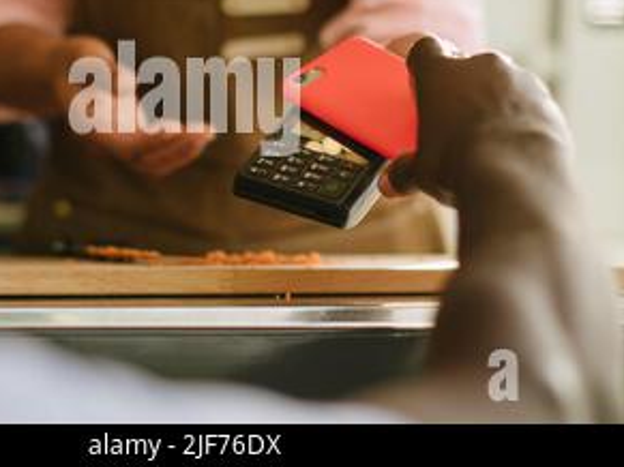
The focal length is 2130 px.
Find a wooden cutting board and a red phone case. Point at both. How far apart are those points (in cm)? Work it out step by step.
Wooden cutting board: pixel (191, 275), depth ≈ 184.6 cm
Red phone case: pixel (361, 97), depth ≈ 171.2 cm
Offset across the image ≈ 20.5 cm
Depth offset = 184.6 - 171.2 = 13.4 cm
Total distance = √(offset across the image² + depth offset²) = √(20.5² + 13.4²) = 24.5 cm
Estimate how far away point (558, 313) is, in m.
1.363
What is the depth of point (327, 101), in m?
1.722
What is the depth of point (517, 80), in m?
1.540
